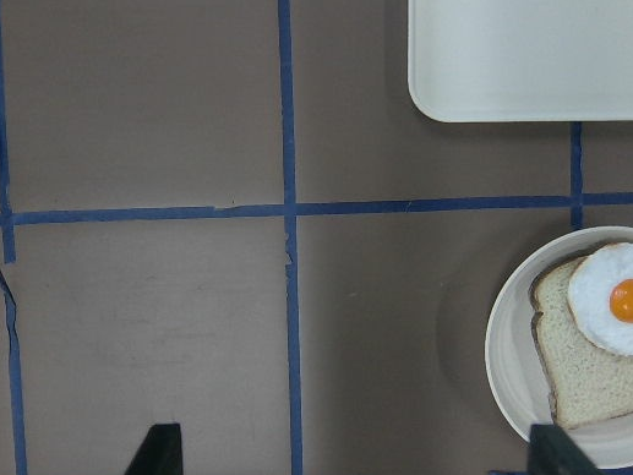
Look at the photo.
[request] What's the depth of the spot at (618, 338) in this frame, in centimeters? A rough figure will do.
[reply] About 46 centimeters
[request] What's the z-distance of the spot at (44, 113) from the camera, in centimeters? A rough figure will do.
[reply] About 48 centimeters
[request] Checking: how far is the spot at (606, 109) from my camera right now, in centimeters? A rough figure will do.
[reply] About 48 centimeters
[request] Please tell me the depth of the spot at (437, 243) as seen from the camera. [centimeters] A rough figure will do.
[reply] About 48 centimeters
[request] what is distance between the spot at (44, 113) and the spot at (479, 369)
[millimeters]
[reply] About 430 millimeters
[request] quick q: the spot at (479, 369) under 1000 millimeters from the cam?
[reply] Yes
